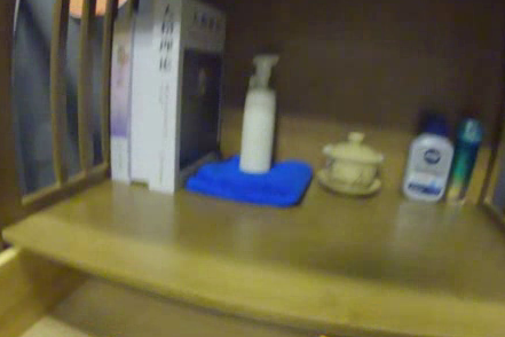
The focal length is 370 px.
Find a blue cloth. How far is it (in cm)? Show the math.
Position in the image: (275, 188)
Endpoints: (189, 177), (307, 184)
Span in pixels = √((307 - 189)² + (184 - 177)²) = 118 px
True span ≈ 14.6 cm
Depth = focal length · true span / span in pixels = 370 · 14.6 / 118 = 45.8 cm
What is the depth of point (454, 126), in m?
0.445
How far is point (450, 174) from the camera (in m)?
0.458
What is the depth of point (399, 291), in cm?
25.3
